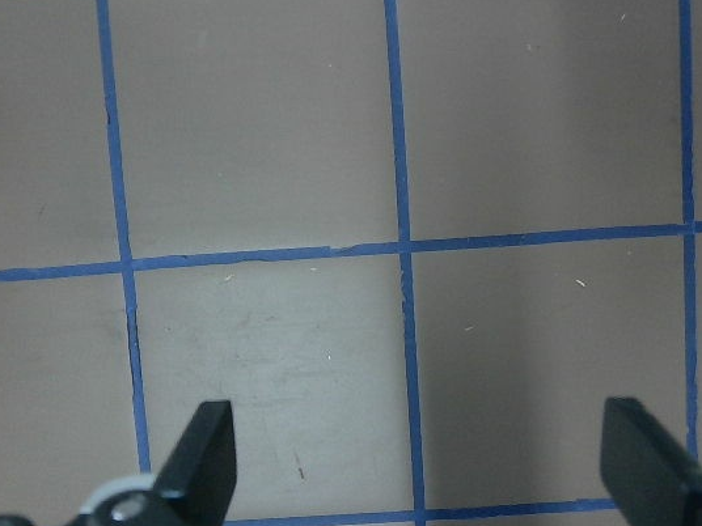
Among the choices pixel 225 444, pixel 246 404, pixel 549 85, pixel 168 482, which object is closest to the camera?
pixel 168 482

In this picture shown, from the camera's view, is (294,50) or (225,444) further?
(294,50)

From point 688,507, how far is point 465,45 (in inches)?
18.21

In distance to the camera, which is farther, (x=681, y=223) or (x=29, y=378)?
(x=29, y=378)

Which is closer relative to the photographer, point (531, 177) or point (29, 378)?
point (531, 177)

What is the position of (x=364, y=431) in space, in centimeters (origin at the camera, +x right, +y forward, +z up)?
(1.2, 53.8, -14.8)

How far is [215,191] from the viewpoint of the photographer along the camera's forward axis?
528 mm

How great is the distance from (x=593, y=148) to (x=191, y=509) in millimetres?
480

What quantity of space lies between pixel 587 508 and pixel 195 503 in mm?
511

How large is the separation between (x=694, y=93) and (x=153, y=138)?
17.95 inches

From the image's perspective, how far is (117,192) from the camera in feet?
1.747

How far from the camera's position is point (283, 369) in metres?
0.537

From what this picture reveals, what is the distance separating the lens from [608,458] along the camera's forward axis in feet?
0.456

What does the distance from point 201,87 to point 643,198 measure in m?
0.385

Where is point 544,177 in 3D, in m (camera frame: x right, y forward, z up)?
(0.163, 0.512, 0.073)

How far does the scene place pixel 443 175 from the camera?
1.695 ft

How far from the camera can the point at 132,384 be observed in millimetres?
545

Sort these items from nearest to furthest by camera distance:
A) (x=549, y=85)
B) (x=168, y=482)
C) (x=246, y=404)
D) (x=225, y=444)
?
(x=168, y=482) → (x=225, y=444) → (x=549, y=85) → (x=246, y=404)

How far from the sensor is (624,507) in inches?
5.08

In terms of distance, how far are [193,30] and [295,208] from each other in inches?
6.73

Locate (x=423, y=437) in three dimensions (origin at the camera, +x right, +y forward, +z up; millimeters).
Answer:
(64, 536, -154)

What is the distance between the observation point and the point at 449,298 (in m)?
0.524

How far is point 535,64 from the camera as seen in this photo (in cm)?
50.5
